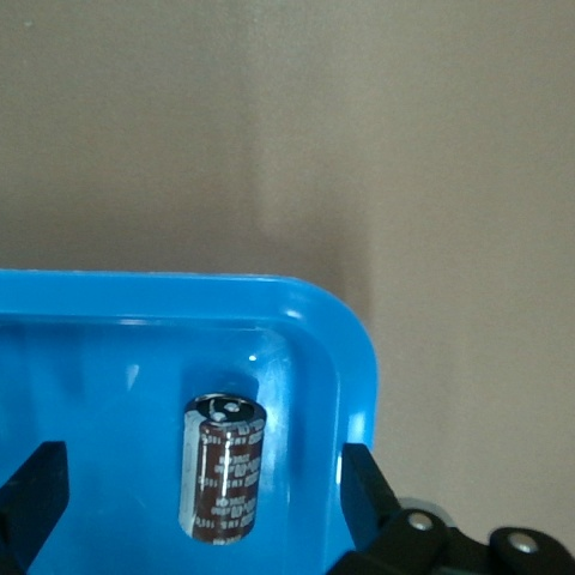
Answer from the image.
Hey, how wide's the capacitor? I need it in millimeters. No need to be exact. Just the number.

27

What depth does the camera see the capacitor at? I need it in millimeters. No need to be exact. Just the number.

157

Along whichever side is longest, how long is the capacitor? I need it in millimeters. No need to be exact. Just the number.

52

